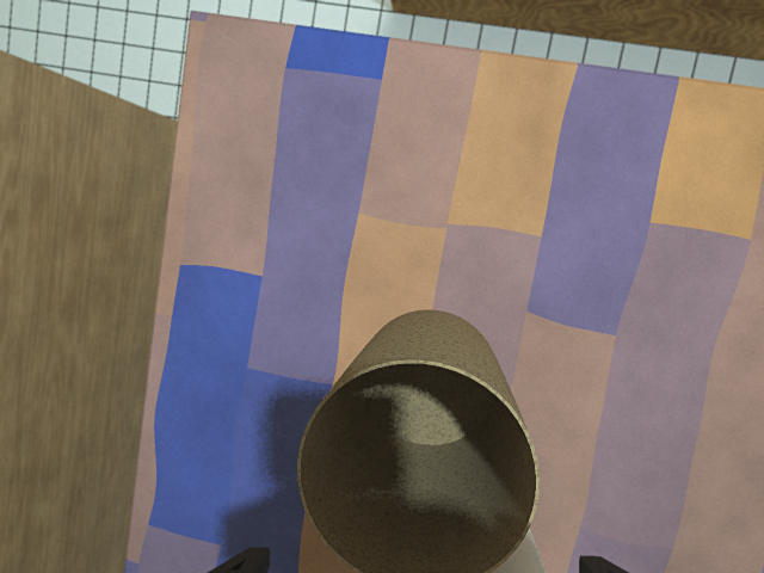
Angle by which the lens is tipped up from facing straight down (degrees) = 10
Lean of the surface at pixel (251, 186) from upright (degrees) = 90
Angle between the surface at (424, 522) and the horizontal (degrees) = 89
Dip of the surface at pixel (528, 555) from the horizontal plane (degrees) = 87
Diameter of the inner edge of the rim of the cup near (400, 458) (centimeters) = 7
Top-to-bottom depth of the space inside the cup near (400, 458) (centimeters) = 11
